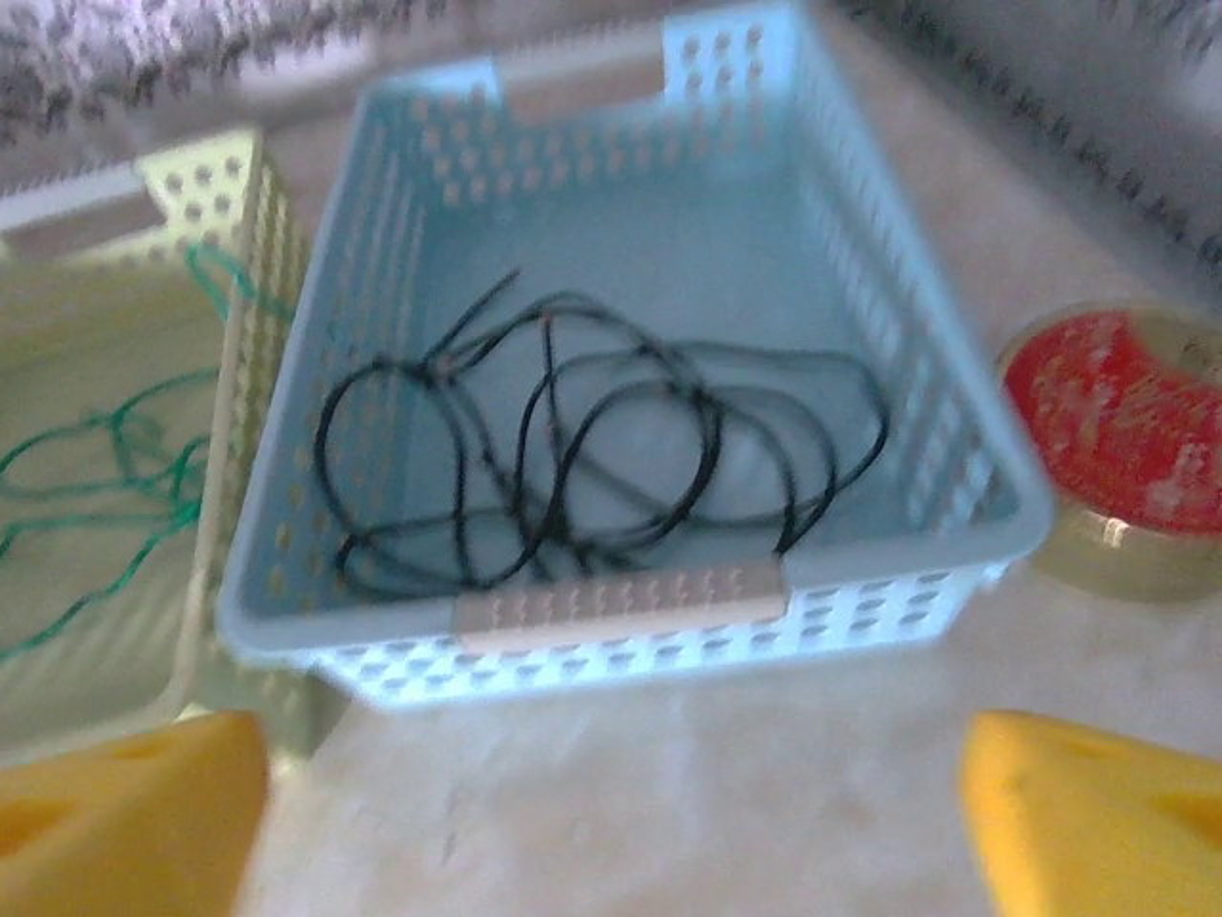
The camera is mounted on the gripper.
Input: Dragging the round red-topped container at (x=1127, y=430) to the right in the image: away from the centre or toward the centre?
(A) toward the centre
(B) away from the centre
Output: (B) away from the centre
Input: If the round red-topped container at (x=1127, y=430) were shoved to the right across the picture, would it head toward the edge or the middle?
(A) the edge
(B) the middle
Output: (A) the edge
